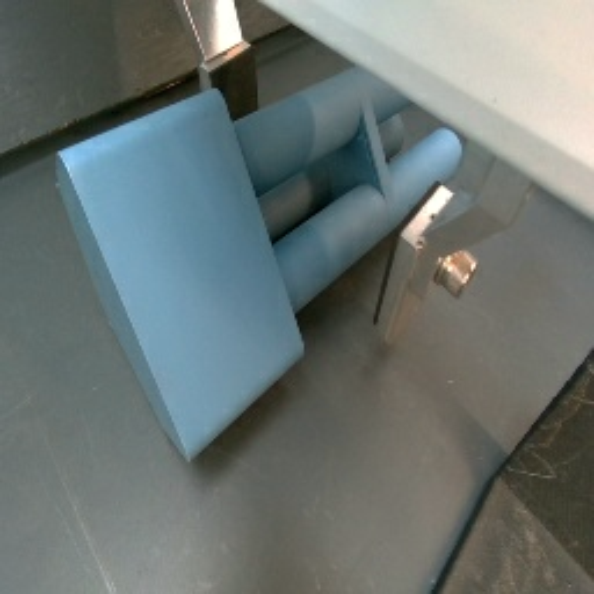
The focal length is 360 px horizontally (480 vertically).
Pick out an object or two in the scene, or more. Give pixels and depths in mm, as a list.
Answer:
- flat blue plate [175, 267]: 88 mm

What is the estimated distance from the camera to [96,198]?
78 mm

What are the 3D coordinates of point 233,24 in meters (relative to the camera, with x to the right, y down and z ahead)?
(-0.022, -0.078, 0.137)

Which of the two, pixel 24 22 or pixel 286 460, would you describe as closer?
pixel 286 460

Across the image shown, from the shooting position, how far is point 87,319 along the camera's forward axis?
0.444 feet

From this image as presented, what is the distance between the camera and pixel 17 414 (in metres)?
0.117

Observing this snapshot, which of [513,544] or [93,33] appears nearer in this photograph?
[513,544]

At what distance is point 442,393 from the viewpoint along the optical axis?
0.134 m

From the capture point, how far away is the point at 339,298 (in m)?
0.150

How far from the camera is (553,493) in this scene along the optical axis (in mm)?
107

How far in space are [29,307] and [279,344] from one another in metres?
0.101

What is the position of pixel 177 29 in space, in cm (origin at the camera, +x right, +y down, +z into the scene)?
(-6.2, -11.0, 19.7)

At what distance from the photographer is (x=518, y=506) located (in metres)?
0.111

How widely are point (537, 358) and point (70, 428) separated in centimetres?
17.4

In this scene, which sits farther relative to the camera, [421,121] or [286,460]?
[421,121]

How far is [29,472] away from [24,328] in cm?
4.2

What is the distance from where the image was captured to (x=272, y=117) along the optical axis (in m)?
0.112

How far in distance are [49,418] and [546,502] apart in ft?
0.516
